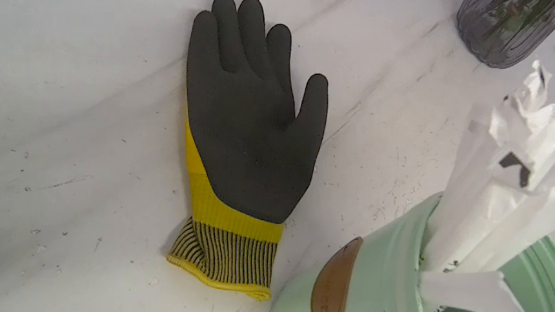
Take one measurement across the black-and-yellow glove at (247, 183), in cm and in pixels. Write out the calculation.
Real size ≈ 22.2 cm
Endpoints: (237, 290), (263, 17)
Size in pixels = √((263 − 237)² + (290 − 17)²) = 274 px
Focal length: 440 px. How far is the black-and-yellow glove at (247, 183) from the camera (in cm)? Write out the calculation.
Distance from the camera = focal length × real size / size in pixels = 440 × 22.2 / 274 = 35.6 cm
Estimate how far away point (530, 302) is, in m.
0.237
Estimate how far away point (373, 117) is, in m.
0.428
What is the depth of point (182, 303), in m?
0.285
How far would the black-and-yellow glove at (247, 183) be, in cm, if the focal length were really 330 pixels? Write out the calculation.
Distance from the camera = focal length × real size / size in pixels = 330 × 22.2 / 274 = 26.7 cm
